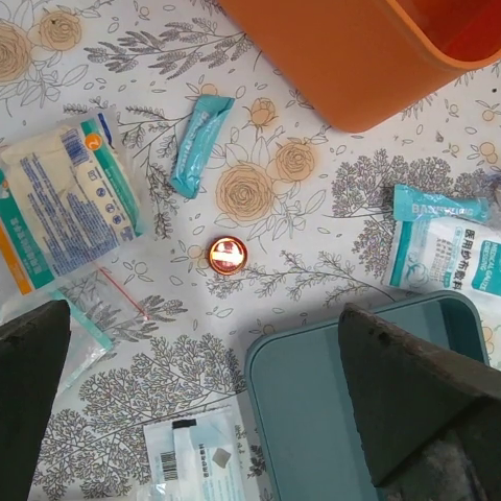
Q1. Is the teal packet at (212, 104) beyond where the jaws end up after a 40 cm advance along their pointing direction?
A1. No.

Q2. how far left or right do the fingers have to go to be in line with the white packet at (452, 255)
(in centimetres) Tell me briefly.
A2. Should be 17.4 cm right.

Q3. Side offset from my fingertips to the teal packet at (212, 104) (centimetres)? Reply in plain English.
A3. 0.6 cm right to line up with the teal packet at (212, 104).

